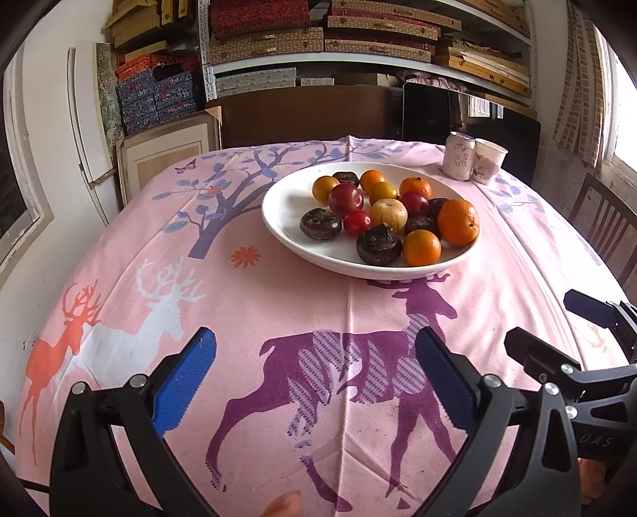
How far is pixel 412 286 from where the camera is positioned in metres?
0.212

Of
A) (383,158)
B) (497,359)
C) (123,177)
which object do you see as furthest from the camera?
(123,177)

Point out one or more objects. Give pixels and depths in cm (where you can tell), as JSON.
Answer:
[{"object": "pale yellow fruit", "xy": [389, 214], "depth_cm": 23.6}, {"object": "white bowl", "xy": [287, 207], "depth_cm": 29.8}, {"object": "wooden chair", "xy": [605, 227]}]

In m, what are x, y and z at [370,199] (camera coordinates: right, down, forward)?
(0.068, -0.076, 0.286)

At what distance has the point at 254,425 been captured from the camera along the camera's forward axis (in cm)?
12.9

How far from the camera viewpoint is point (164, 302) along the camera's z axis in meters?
0.202

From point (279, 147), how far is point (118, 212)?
121.3cm

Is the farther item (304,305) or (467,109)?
(467,109)

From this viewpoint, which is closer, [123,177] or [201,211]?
[201,211]

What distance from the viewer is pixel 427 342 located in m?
0.097

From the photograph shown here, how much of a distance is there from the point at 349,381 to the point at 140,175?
1380mm

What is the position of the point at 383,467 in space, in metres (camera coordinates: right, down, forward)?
(0.042, 0.124, 0.105)

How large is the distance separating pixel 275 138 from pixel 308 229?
98.8 cm

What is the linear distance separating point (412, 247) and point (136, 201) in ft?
1.569

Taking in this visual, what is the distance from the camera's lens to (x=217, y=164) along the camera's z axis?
0.477 meters

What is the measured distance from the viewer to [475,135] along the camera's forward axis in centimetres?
94.4

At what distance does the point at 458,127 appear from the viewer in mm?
925

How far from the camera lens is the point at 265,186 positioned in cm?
37.2
